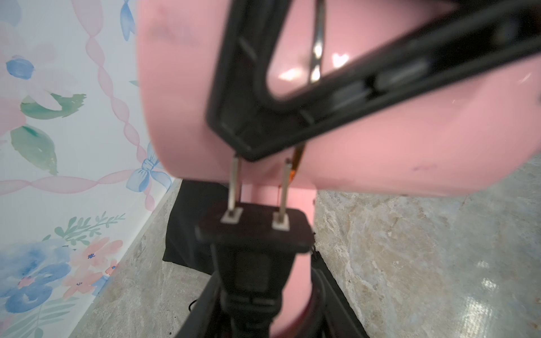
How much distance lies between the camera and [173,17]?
0.143 ft

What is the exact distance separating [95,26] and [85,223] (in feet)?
1.25

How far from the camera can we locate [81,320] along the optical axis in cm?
46.1

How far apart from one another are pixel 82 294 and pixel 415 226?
74.4 centimetres

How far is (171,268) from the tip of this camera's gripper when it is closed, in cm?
43.1

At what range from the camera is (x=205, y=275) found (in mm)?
397

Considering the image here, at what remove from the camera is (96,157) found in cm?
40.9

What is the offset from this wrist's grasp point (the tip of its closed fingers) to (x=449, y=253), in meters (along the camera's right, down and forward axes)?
(0.273, 0.064, 0.187)

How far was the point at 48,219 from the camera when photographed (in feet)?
1.24

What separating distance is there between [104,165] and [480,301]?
0.69m

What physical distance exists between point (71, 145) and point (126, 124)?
0.10 meters

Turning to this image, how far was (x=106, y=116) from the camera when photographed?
0.40 m

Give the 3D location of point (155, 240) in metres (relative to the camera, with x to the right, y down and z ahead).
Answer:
(-0.283, 0.162, 0.481)

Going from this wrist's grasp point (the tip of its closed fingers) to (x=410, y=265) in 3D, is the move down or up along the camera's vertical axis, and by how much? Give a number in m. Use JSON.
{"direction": "down", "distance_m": 0.085}

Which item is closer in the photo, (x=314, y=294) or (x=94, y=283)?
(x=314, y=294)

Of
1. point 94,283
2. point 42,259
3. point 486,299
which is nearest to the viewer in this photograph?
point 486,299

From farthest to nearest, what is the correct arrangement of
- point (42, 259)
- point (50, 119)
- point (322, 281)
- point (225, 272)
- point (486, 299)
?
point (42, 259), point (50, 119), point (486, 299), point (322, 281), point (225, 272)

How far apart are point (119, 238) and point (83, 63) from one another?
1.262 feet

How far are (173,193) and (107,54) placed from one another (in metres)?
0.32

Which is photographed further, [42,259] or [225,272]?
[42,259]

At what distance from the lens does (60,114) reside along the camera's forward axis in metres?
0.35

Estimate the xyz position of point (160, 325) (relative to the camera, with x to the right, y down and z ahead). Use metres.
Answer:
(-0.218, 0.294, 0.387)

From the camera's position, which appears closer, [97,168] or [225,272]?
[225,272]

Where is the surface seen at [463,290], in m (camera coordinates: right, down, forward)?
(0.273, 0.154, 0.261)

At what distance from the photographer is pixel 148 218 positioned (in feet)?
1.73

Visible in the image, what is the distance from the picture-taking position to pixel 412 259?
0.29m

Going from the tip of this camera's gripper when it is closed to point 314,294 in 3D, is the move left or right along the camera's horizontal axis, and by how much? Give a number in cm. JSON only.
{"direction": "right", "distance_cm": 1.9}
